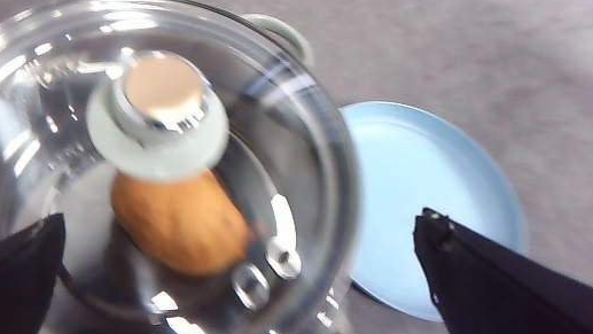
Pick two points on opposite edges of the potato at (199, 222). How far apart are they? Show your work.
Actual size ≈ 7.8 cm
Endpoints: (123, 225), (244, 221)
Size in pixels = √((244 − 123)² + (225 − 221)²) = 121 px
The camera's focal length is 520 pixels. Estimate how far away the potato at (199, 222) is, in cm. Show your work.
Distance = focal length × actual size ÷ size in pixels = 520 × 7.8 ÷ 121 = 33.5 cm
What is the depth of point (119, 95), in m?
0.246
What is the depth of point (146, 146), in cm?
25.5
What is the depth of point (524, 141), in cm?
55.0
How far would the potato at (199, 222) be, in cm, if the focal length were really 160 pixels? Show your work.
Distance = focal length × actual size ÷ size in pixels = 160 × 7.8 ÷ 121 = 10.3 cm
